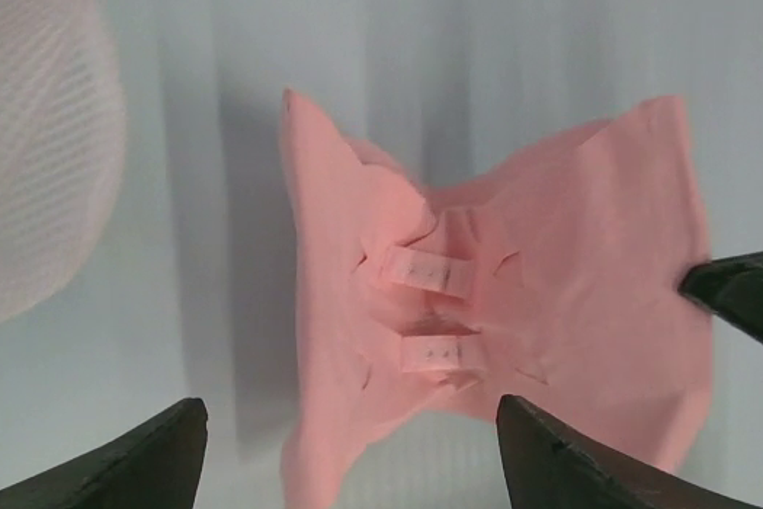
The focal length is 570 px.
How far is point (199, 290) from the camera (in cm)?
25.7
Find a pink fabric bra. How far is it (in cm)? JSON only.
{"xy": [523, 279], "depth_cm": 26.4}
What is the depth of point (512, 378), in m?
0.274
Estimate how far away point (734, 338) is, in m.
0.545
